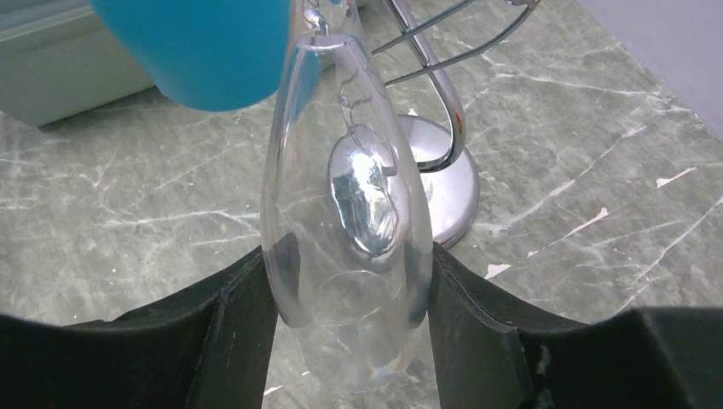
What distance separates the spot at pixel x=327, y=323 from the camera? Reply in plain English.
129 millimetres, roughly.
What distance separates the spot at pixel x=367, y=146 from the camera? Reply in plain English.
114 millimetres, roughly.
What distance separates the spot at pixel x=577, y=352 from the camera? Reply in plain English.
44 millimetres, roughly.
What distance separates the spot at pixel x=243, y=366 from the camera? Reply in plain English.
99 millimetres, roughly.
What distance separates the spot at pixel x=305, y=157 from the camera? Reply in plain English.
113 millimetres, roughly.
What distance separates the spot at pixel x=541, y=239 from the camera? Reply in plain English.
333 millimetres, roughly.
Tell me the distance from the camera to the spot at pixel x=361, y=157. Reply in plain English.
Depth: 115 millimetres.
